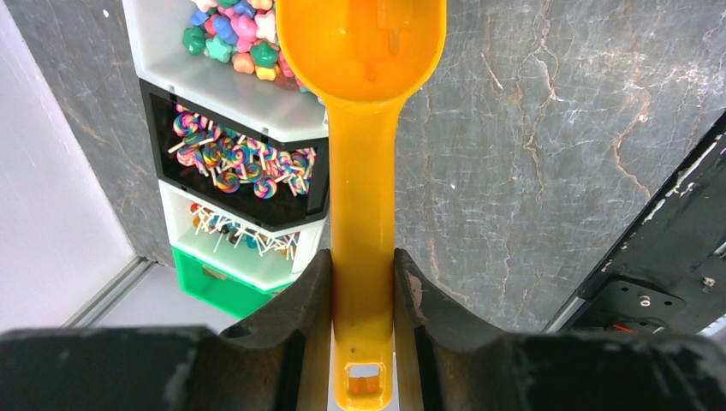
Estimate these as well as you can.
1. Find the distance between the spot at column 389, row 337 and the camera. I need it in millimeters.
around 132 millimeters
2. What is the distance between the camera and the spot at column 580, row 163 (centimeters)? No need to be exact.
around 31 centimeters
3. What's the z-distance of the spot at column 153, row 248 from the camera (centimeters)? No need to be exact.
around 68 centimeters
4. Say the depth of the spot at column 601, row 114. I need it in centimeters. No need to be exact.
around 28 centimeters
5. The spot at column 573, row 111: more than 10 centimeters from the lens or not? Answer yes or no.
yes
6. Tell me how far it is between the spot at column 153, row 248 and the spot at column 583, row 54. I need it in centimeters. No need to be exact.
around 72 centimeters
